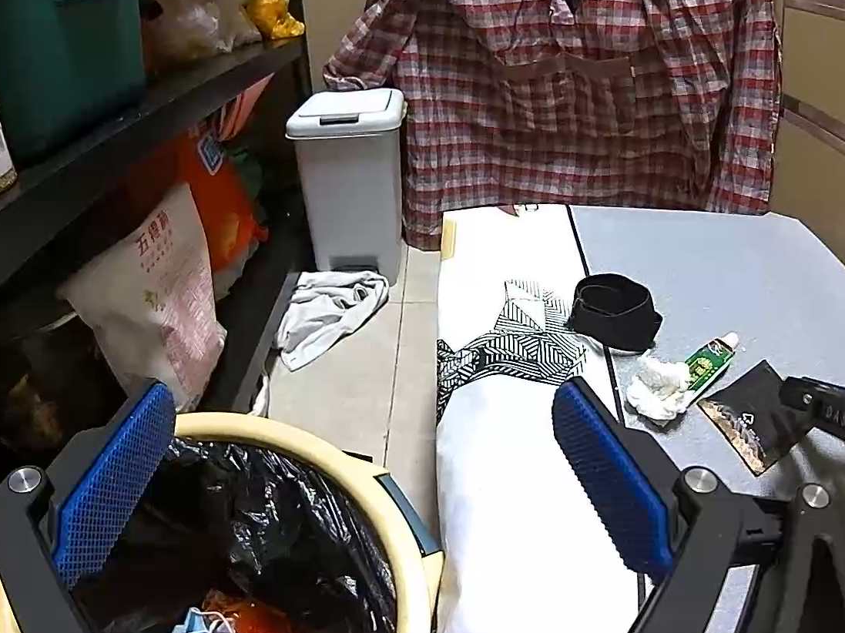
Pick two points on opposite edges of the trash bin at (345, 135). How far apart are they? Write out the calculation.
Actual size: about 17.4 cm
Edge pixels: (302, 184), (400, 185)
Apparent size = sqrt((400 - 302)^2 + (185 - 184)^2) = 98 px
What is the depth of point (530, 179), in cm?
99.0
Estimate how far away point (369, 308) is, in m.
0.85
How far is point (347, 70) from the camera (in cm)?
91.0
